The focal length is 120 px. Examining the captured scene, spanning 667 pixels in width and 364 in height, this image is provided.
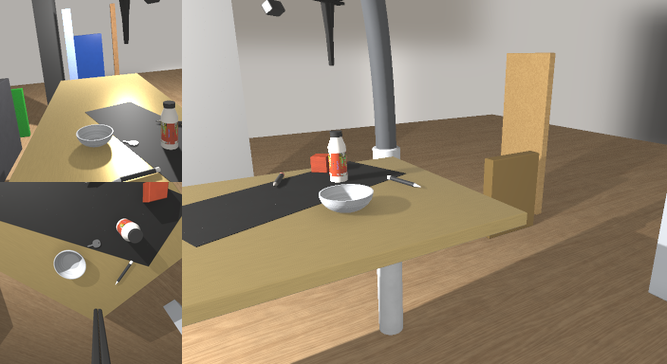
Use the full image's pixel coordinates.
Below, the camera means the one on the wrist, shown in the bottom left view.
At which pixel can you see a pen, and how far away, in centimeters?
[124, 271], 44.2 centimeters

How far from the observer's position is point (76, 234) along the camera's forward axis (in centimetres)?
38.3

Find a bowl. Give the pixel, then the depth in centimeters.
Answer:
(70, 264), 43.8 centimeters

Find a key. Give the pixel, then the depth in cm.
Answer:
[95,243], 39.5 cm

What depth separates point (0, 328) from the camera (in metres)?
1.79

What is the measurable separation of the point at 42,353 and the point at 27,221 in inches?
101.27

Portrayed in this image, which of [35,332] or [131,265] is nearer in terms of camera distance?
[131,265]

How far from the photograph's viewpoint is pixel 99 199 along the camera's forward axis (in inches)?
13.06

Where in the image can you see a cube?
(154, 191)

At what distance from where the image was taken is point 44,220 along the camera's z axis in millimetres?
361

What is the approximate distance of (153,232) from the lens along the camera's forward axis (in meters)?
0.38

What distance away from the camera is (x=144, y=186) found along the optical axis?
30.2 centimetres

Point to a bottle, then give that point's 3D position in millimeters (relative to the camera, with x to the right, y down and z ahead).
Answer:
(129,231), at (88, -96, 270)

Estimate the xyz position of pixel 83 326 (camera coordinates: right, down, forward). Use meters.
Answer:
(-0.110, 0.795, 1.737)

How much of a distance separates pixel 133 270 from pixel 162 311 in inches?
55.87

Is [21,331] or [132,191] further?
[21,331]

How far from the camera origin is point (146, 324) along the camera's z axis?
168.5 centimetres

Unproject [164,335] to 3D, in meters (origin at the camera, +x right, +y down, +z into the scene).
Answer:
(1.130, 0.961, 1.817)

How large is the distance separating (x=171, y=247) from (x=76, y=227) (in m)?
0.33

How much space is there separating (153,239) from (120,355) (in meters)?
2.44

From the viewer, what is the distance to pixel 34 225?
1.215 ft
